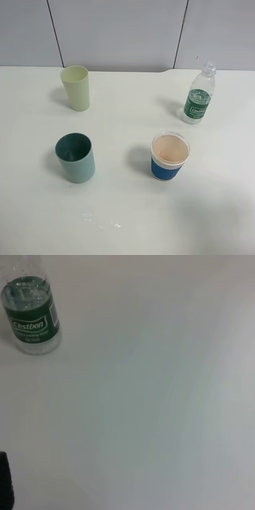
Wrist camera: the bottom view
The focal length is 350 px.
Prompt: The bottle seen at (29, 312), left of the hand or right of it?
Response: Left.

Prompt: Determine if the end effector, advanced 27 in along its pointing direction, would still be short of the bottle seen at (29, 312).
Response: No.

